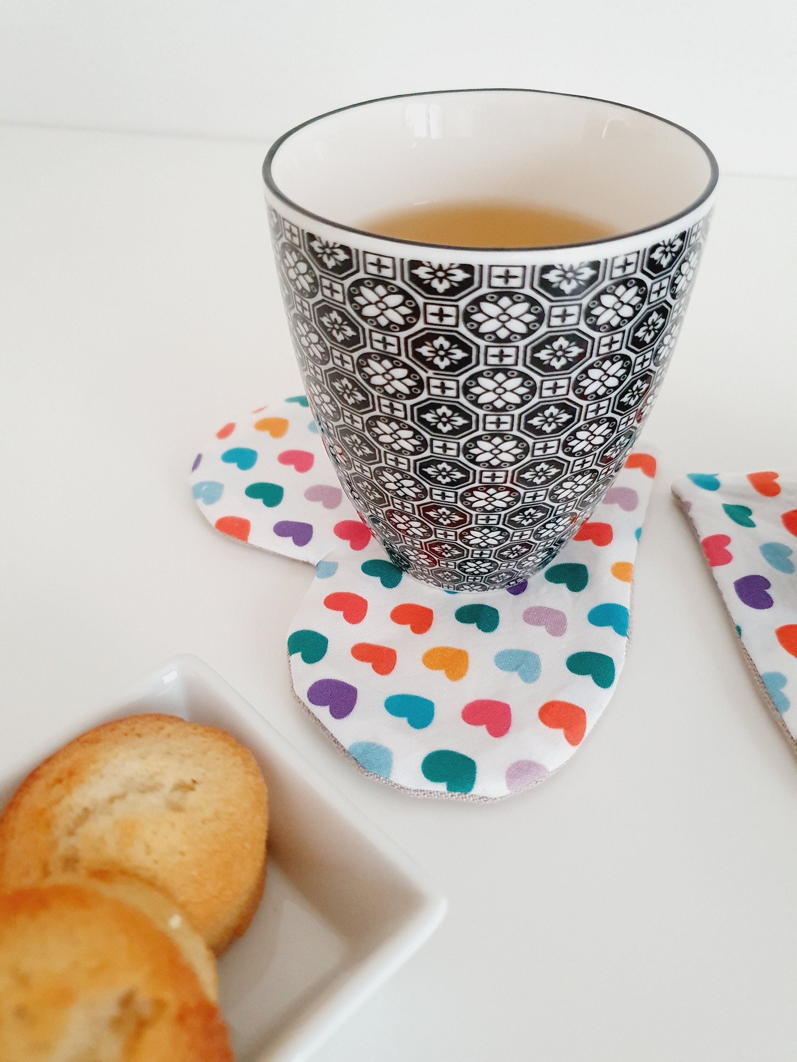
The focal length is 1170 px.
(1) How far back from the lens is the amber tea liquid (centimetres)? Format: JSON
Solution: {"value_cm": 24.5}
